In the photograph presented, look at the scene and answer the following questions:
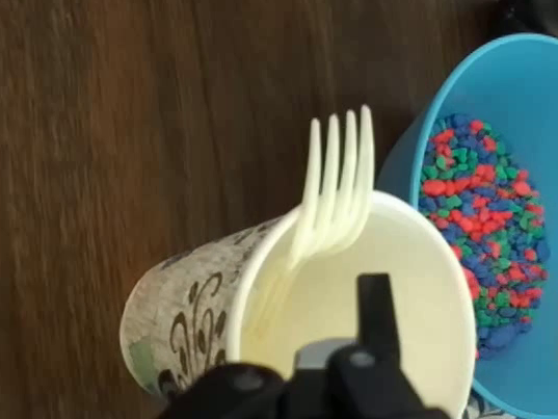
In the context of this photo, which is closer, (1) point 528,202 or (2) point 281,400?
(2) point 281,400

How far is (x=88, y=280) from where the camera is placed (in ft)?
0.940

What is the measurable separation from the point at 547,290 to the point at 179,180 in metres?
0.219

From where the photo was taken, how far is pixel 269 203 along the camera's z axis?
330 mm

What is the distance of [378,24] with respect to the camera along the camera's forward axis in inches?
14.62

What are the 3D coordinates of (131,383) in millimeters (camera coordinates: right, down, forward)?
(-55, 66, 292)

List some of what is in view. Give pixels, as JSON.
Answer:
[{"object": "fork", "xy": [338, 187]}]

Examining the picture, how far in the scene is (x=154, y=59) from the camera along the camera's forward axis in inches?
12.12

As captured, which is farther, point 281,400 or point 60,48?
point 60,48

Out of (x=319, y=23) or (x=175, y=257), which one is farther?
(x=319, y=23)

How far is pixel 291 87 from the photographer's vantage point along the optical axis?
34.1cm

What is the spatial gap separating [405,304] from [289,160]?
135 millimetres

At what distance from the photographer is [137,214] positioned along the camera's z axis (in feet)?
0.980

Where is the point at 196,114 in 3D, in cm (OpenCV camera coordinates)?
(-3.3, -3.8, 31.5)

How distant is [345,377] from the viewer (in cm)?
11.9

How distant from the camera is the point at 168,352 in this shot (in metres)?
0.229

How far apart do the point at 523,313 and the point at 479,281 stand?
0.037m
